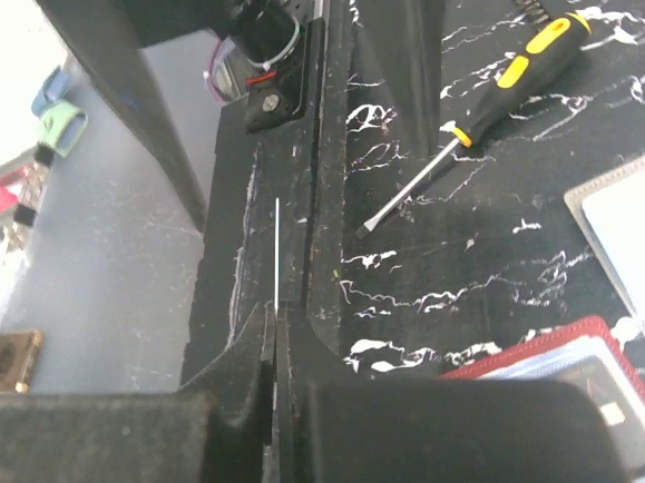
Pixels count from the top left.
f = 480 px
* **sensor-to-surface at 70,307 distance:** 21.9 in
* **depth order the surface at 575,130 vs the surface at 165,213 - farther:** The surface at 165,213
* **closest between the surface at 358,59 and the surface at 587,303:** The surface at 587,303
